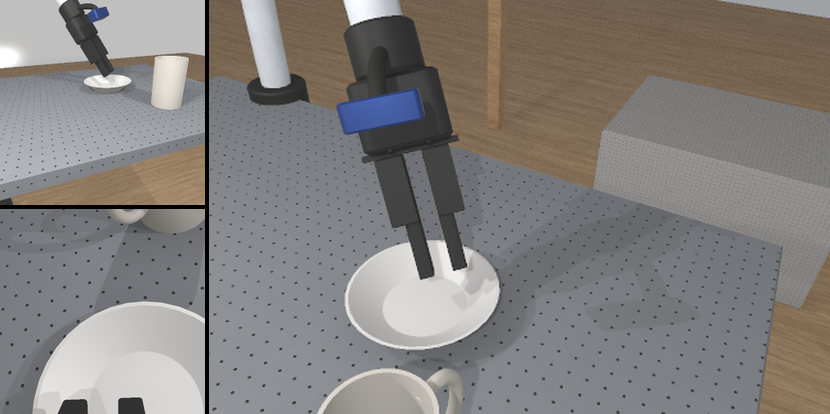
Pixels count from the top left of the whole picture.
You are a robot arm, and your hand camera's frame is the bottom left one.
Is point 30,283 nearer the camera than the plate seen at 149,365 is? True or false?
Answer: false
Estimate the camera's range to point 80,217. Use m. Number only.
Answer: 0.259
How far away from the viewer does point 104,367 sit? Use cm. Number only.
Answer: 18.9
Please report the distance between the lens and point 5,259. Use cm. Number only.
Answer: 26.1
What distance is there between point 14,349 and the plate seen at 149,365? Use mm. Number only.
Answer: 114
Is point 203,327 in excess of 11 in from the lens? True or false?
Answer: false
